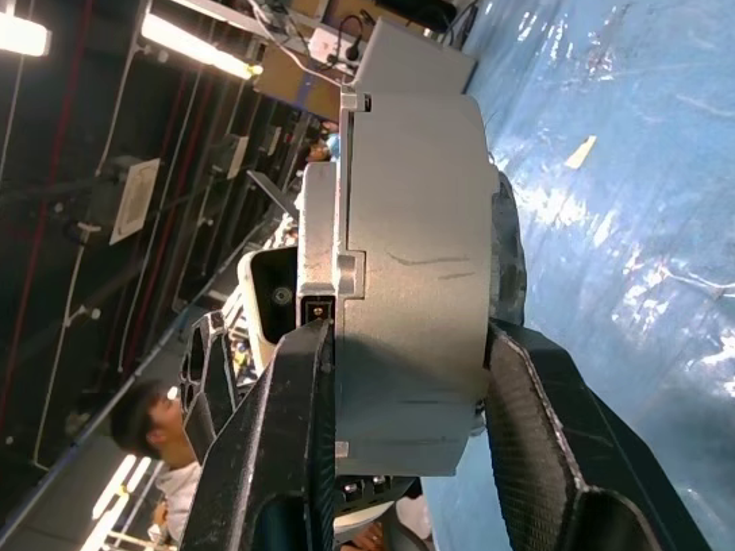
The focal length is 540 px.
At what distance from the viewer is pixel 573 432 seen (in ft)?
0.213

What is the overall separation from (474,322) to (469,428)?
0.86 inches

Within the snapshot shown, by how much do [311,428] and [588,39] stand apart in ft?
1.482

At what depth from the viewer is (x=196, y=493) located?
61mm

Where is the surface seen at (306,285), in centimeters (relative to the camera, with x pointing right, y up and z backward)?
(-1.2, -0.2, -10.2)

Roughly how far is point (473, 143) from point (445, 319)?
0.109 feet

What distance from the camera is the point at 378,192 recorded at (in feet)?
0.307

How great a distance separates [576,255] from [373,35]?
0.673 metres

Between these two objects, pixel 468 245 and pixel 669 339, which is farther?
pixel 669 339

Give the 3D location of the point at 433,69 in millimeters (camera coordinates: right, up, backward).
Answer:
(108, 337, -879)

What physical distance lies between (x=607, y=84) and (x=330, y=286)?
33.8 cm

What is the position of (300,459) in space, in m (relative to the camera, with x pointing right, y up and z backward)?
(-0.008, -0.022, -0.062)

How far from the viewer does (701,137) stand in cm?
24.6

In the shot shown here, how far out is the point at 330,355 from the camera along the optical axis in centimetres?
8.6

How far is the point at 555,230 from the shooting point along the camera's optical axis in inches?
13.91

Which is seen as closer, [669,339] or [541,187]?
[669,339]

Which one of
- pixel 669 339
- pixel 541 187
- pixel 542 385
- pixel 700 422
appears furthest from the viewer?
pixel 541 187

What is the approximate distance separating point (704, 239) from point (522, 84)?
383 millimetres

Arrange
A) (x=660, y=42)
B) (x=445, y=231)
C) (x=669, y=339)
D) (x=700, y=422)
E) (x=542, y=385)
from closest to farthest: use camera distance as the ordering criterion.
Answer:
1. (x=542, y=385)
2. (x=445, y=231)
3. (x=700, y=422)
4. (x=669, y=339)
5. (x=660, y=42)

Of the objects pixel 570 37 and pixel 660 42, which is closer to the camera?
pixel 660 42

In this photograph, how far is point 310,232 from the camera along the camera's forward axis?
0.351ft

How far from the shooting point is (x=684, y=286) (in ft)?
0.717

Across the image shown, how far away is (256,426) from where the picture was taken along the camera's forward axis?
0.068 m
